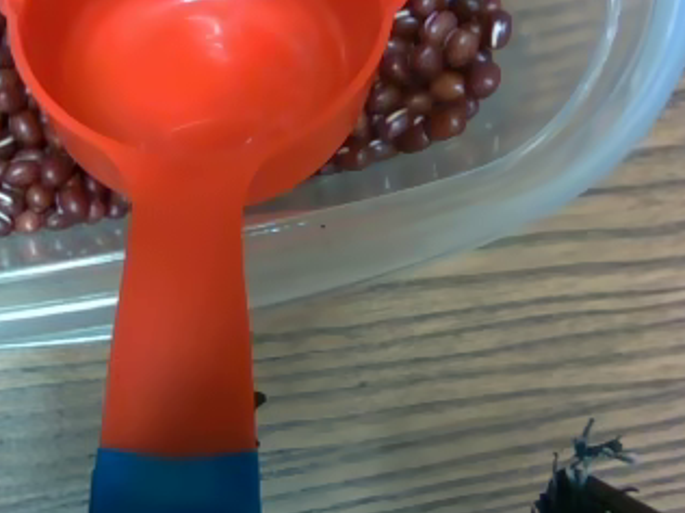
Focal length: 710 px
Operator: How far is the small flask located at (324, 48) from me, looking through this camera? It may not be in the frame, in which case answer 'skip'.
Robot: skip
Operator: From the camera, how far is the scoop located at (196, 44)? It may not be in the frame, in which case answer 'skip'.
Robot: Approx. 12.5 centimetres.
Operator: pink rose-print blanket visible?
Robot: No.
